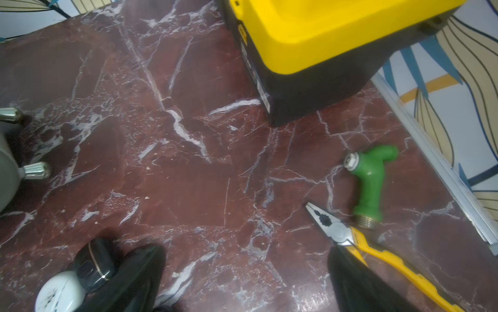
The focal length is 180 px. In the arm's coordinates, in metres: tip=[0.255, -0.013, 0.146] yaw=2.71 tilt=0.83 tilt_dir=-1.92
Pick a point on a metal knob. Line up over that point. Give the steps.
Metal knob: at (40, 171)
Spot straight below the gripper: (253, 237)
Offset right in the image ≈ -0.309 m
Offset up in the image ≈ 0.077 m
Image right, in the arm's axes = (cos(yaw), sin(yaw)) = (cos(2.71), sin(2.71)) = (-0.908, 0.418)
Image up, in the arm's axes = (-sin(yaw), cos(yaw)) = (-0.418, -0.908)
Move = offset right × image right + offset up × image up = -0.309 × (-0.908, 0.418) + 0.077 × (-0.418, -0.908) = (0.248, -0.199) m
Target = tip + move = (0.255, -0.013) + (0.248, -0.199) = (0.503, -0.212) m
Length of the move = √(0.248² + (-0.199)²) = 0.318 m
Already lined up (within 0.02 m)? 0.318 ≥ 0.02, so no
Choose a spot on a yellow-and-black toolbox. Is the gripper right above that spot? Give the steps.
Yellow-and-black toolbox: at (315, 47)
Spot straight below the gripper: (253, 237)
Offset right in the image ≈ 0.048 m
Offset up in the image ≈ 0.117 m
Image right, in the arm's axes = (cos(yaw), sin(yaw)) = (cos(2.71), sin(2.71)) = (-0.908, 0.418)
Image up, in the arm's axes = (-sin(yaw), cos(yaw)) = (-0.418, -0.908)
Move = offset right × image right + offset up × image up = 0.048 × (-0.908, 0.418) + 0.117 × (-0.418, -0.908) = (-0.092, -0.086) m
Target = tip + move = (0.255, -0.013) + (-0.092, -0.086) = (0.163, -0.099) m
Length of the move = √((-0.092)² + (-0.086)²) = 0.126 m
Lined up (within 0.02 m)? 0.126 ≥ 0.02, so no
